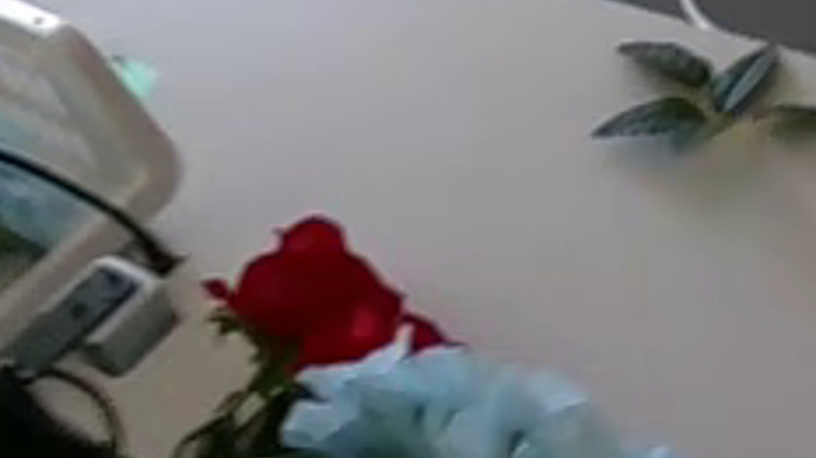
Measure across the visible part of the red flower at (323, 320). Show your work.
Real size ≈ 6.1 cm
Edges: (281, 363), (375, 269)
Size in the image = √((375 − 281)² + (363 − 269)²) = 133 px
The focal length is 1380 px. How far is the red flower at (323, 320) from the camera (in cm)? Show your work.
Distance = focal length × real size ÷ size in the image = 1380 × 6.1 ÷ 133 = 63.3 cm
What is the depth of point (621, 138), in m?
0.730
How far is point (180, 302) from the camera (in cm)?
75.4
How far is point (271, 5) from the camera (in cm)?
92.5
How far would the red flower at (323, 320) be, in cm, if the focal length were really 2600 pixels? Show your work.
Distance = focal length × real size ÷ size in the image = 2600 × 6.1 ÷ 133 = 119.2 cm
